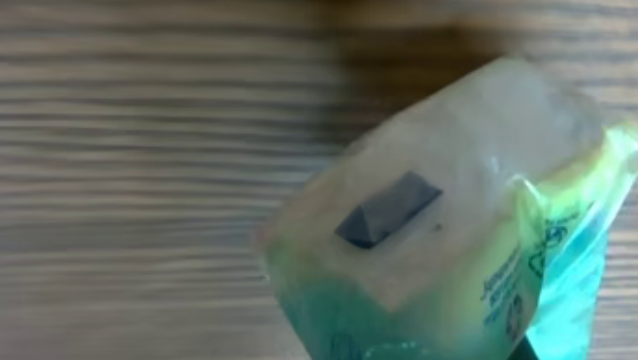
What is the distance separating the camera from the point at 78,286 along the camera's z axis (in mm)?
161

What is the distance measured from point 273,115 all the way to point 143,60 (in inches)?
1.04

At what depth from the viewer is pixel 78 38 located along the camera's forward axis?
11.9 centimetres

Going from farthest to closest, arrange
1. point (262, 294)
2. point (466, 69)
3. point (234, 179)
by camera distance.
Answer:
point (262, 294), point (234, 179), point (466, 69)

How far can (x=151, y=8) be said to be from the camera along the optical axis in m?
0.114

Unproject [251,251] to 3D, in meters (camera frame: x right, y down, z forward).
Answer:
(-0.015, 0.017, 0.149)

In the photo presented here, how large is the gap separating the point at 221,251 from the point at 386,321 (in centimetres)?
9.1

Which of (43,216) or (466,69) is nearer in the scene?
(466,69)

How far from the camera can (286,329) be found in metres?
0.164

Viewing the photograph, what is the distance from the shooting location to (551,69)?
11.1 cm

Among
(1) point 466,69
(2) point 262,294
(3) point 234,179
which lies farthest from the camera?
(2) point 262,294

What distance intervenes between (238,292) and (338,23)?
0.077 metres

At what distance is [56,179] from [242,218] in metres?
0.040

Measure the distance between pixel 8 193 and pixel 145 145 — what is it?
3.5 cm

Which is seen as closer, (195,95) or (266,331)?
(195,95)

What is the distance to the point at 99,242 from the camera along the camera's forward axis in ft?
0.496

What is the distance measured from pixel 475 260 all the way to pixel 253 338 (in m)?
0.112

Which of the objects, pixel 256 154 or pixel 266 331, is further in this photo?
pixel 266 331

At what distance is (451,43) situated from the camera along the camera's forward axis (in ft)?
0.363

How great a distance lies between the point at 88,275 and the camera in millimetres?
158

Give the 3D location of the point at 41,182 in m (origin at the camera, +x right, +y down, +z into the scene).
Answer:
(-0.058, 0.000, 0.142)

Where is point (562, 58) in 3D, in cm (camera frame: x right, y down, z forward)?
(4.7, -2.3, 10.9)

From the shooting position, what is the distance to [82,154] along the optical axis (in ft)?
0.446
